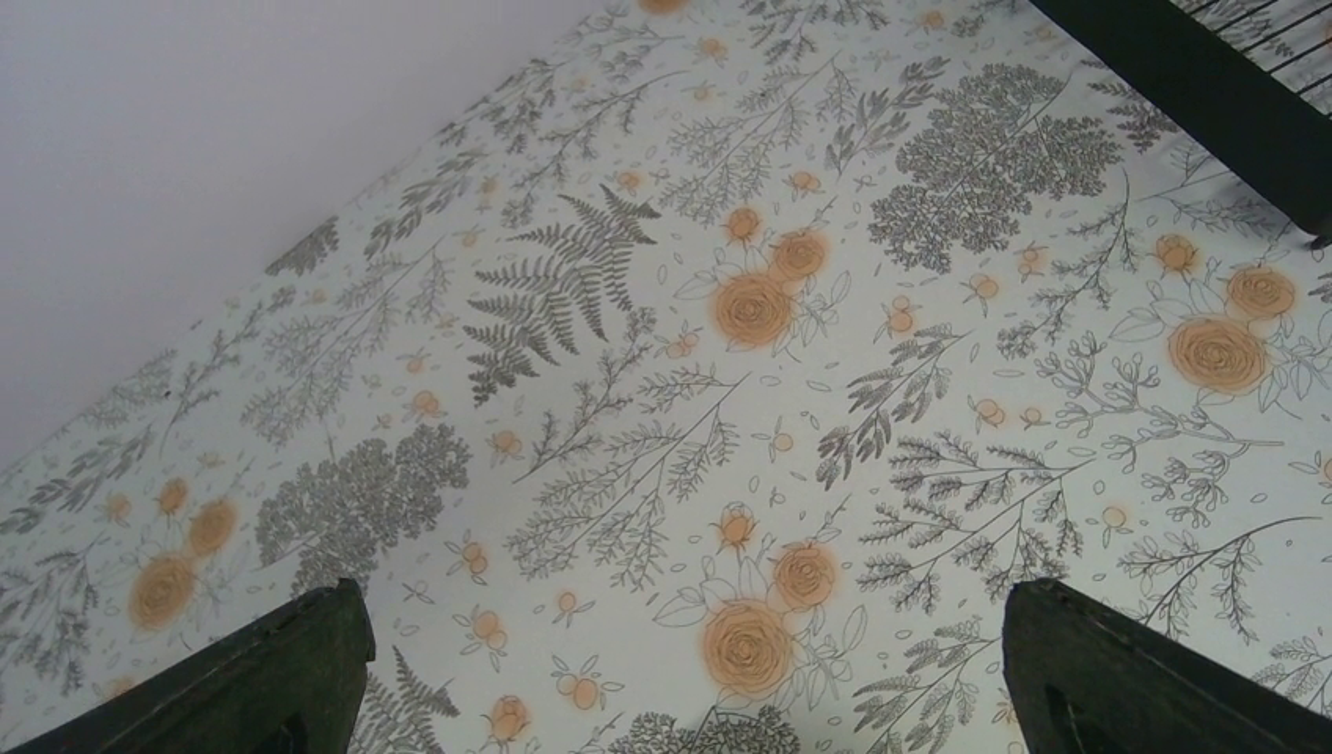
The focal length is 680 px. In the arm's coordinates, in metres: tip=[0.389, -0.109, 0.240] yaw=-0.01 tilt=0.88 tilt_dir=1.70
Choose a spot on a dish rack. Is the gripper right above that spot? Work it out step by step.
Dish rack: at (1222, 58)
Where the gripper would land: (777, 666)
Gap right in the picture ≈ 0.223 m
Gap up in the picture ≈ 0.246 m
Picture right, in the arm's axes = (cos(yaw), sin(yaw)) = (cos(-0.01), sin(-0.01)) = (1.000, -0.010)
Picture up, in the arm's axes = (-sin(yaw), cos(yaw)) = (0.010, 1.000)
Move = gap right · picture right + gap up · picture up = 0.223 · (1.000, -0.010) + 0.246 · (0.010, 1.000) = (0.225, 0.244) m
New position = tip + move = (0.389, -0.109) + (0.225, 0.244) = (0.614, 0.135) m
Length of the move = √(0.225² + 0.244²) = 0.332 m
Lined up (within 0.02 m)? 0.332 ≥ 0.02, so no
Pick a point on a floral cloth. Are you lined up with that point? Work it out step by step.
Floral cloth: at (806, 336)
Where the gripper would land: (777, 666)
Gap right in the picture ≈ 0.027 m
Gap up in the picture ≈ 0.159 m
Picture right, in the arm's axes = (cos(yaw), sin(yaw)) = (cos(-0.01), sin(-0.01)) = (1.000, -0.010)
Picture up, in the arm's axes = (-sin(yaw), cos(yaw)) = (0.010, 1.000)
Move = gap right · picture right + gap up · picture up = 0.027 · (1.000, -0.010) + 0.159 · (0.010, 1.000) = (0.029, 0.159) m
New position = tip + move = (0.389, -0.109) + (0.029, 0.159) = (0.418, 0.050) m
Length of the move = √(0.029² + 0.159²) = 0.162 m
Lined up (within 0.02 m)? 0.162 ≥ 0.02, so no
